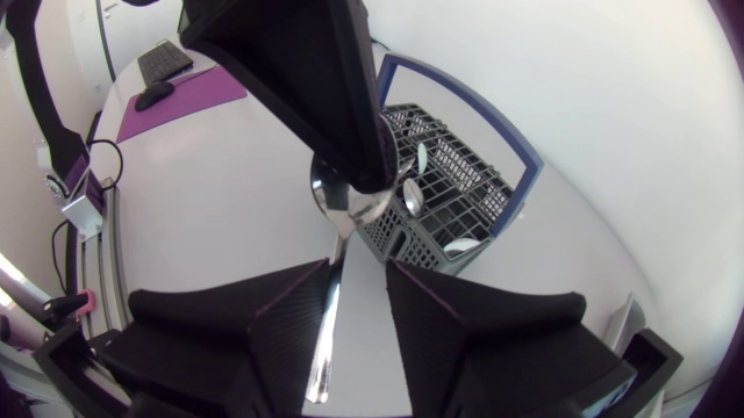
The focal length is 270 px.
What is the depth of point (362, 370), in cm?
24.3
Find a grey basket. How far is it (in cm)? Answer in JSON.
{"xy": [466, 191], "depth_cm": 27.3}
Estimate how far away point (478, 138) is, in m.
0.561
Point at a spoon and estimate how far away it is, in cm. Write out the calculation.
Pixel: (412, 191)
Opposite edges: (413, 181), (413, 216)
Apparent size = 216 - 181 = 35 px
Actual size ≈ 3.2 cm
Distance = focal length * actual size / apparent size = 270 * 3.2 / 35 = 24.7 cm
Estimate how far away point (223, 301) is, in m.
0.052
